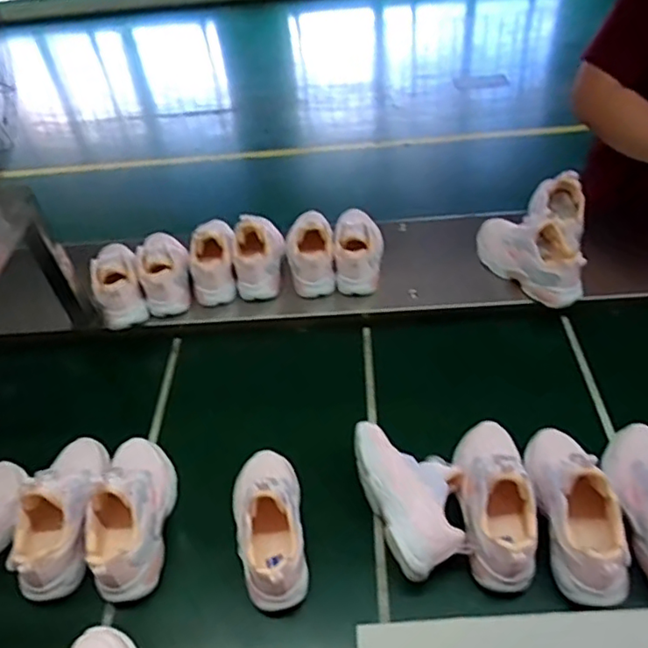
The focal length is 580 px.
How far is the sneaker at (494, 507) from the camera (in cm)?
67.5
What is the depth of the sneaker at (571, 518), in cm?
65.2
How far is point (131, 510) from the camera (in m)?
0.66
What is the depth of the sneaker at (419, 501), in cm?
69.8
